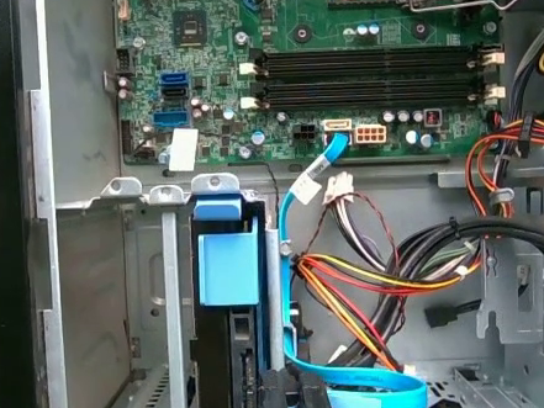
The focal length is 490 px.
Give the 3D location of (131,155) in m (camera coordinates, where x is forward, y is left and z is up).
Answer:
(0.315, 0.092, 0.031)

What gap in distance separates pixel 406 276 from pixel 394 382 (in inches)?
2.93

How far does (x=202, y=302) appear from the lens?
0.17 m

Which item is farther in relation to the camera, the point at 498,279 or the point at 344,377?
the point at 498,279

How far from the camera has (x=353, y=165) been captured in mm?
325

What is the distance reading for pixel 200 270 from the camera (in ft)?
0.58

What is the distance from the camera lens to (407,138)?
30.7 centimetres

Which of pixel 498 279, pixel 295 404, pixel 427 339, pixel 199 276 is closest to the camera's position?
pixel 295 404

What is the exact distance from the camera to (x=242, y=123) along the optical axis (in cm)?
31.1

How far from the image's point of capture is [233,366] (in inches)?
7.19

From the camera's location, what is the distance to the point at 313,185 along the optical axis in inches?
10.28

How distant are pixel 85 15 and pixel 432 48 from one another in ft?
0.68

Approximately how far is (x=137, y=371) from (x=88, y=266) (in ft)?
0.34

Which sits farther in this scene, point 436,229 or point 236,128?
point 236,128

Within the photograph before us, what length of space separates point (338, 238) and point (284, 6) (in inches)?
6.07

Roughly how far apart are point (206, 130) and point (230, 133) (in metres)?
0.01

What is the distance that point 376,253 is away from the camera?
300mm

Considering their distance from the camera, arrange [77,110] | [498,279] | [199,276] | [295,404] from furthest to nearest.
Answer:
[498,279] → [77,110] → [199,276] → [295,404]

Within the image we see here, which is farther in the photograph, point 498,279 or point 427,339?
point 427,339

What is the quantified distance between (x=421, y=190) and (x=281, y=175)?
94mm

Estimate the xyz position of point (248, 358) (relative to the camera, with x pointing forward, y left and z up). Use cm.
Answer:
(18.3, 0.9, -5.8)

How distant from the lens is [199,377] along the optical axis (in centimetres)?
18.3

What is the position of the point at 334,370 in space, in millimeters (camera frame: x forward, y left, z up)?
(223, -29, -76)
